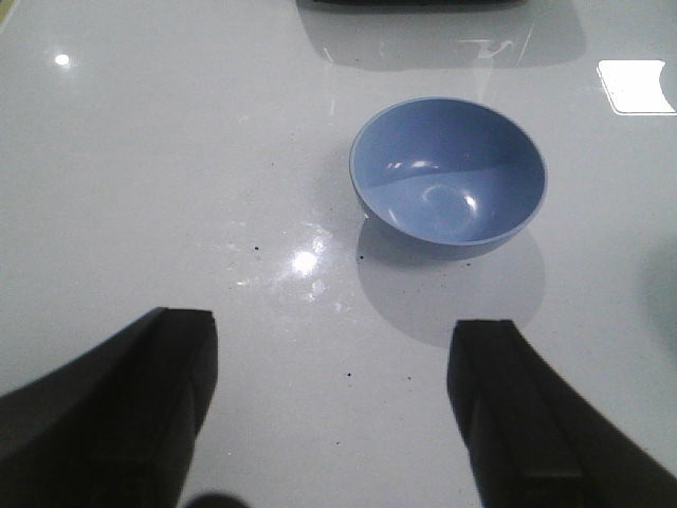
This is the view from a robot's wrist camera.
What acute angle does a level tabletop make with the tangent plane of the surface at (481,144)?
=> 67 deg
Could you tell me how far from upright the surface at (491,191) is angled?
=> 38 deg
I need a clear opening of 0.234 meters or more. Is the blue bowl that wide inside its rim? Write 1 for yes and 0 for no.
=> 0
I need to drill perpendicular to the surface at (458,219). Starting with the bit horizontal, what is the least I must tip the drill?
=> 88 deg
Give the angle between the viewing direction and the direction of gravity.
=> 32 deg
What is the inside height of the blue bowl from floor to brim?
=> 0.054 meters
